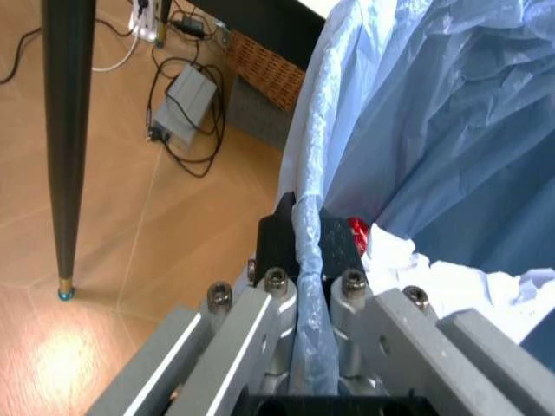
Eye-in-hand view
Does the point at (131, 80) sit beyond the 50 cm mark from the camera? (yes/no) Yes.
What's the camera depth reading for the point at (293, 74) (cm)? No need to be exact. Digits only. 100
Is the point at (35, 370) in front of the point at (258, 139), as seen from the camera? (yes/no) Yes.
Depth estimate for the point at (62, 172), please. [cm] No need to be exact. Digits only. 41
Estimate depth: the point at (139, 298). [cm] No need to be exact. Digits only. 77
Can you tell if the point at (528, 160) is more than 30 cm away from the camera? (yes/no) No.
